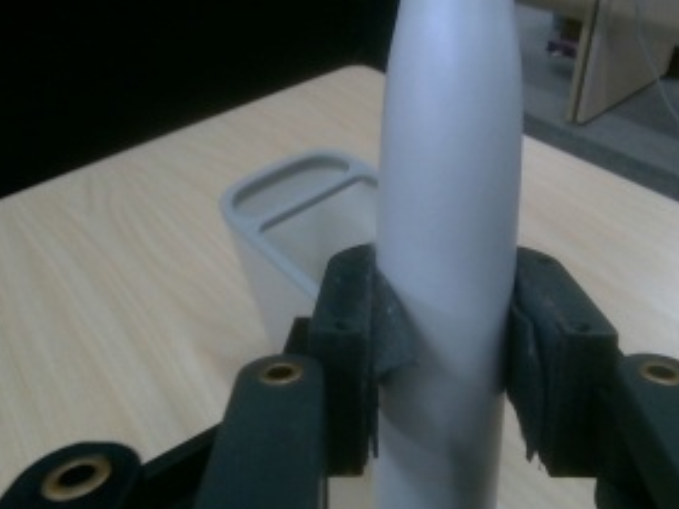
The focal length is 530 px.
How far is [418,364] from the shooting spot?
8.8cm

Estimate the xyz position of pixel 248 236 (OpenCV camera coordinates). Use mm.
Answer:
(-41, -8, 246)

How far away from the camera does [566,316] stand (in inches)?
2.92

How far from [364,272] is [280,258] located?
0.469 feet

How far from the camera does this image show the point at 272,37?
37.84 inches

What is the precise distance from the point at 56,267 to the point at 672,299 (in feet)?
1.476

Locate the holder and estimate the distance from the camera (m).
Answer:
[294, 233], 0.273 m

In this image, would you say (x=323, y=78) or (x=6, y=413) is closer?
(x=6, y=413)

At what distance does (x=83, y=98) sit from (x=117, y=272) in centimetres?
45.8

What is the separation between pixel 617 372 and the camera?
68mm

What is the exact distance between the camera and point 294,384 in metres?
0.068

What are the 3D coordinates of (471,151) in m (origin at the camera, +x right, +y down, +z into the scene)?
(0.021, -0.016, 0.081)

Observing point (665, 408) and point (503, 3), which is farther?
point (503, 3)

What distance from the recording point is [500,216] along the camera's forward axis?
0.276ft

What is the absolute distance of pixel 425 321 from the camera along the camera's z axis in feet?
0.284

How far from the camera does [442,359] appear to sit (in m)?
0.087

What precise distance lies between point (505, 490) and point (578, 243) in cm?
20.3

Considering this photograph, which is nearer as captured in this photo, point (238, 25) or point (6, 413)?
point (6, 413)
